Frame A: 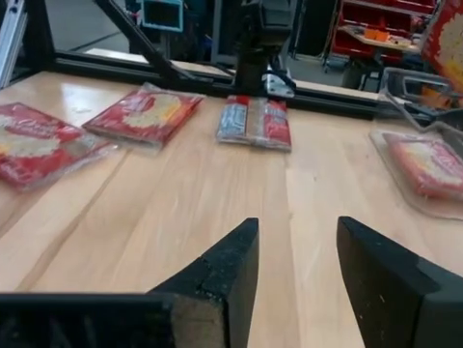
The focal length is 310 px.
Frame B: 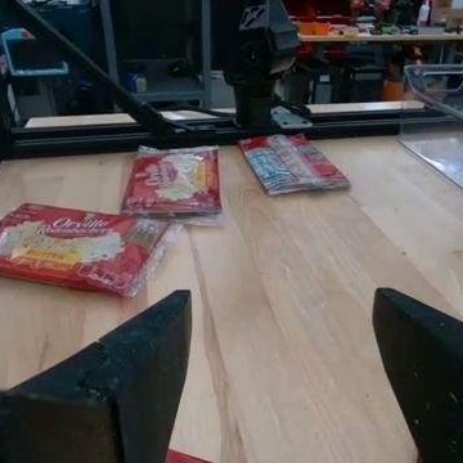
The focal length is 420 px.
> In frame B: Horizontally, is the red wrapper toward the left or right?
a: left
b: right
a
